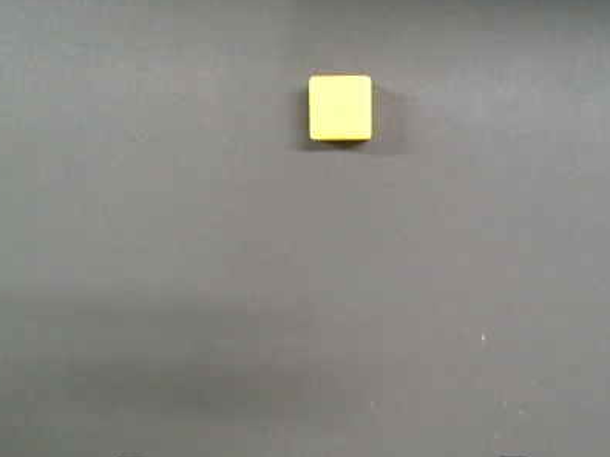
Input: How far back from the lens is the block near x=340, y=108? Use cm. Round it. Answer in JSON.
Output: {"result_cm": 49}
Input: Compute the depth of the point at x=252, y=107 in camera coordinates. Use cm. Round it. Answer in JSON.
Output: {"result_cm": 54}
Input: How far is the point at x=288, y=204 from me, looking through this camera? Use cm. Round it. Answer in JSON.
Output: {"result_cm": 55}
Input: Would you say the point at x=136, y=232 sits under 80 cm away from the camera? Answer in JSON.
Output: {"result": true}
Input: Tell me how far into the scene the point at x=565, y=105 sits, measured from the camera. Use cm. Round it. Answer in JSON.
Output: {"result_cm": 52}
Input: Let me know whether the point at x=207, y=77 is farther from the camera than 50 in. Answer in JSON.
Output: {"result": false}
